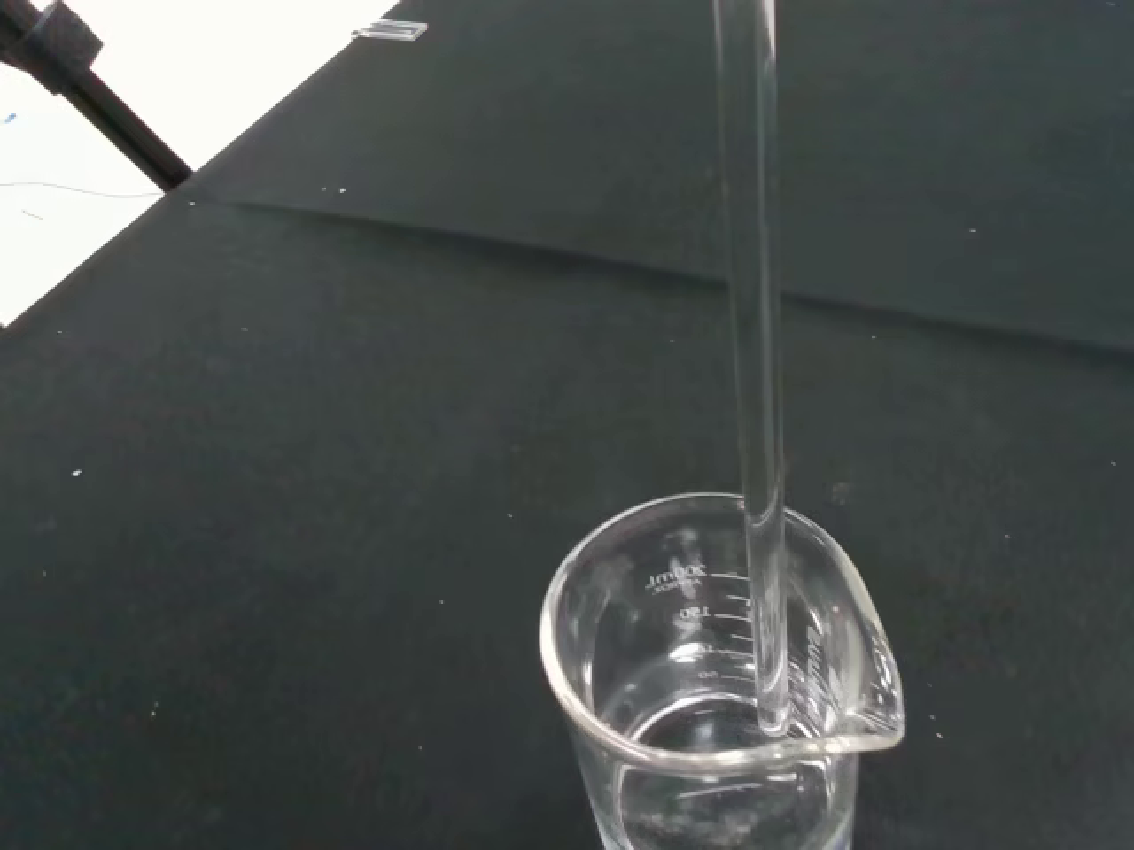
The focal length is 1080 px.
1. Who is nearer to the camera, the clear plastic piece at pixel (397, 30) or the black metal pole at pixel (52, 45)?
Looks like the black metal pole.
